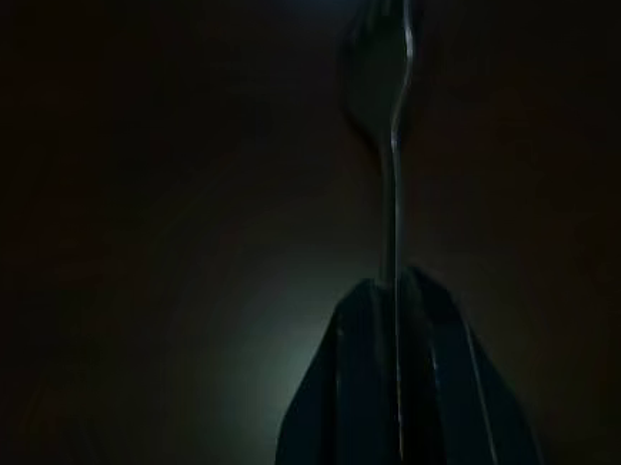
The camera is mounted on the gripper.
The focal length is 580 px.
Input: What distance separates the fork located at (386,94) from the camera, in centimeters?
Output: 12
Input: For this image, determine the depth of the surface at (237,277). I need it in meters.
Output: 0.12
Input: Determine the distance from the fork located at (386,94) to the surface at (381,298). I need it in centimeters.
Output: 5
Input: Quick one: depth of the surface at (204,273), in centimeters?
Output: 12
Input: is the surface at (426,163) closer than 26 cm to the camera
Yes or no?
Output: Yes.
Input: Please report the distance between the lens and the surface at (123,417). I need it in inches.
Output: 5
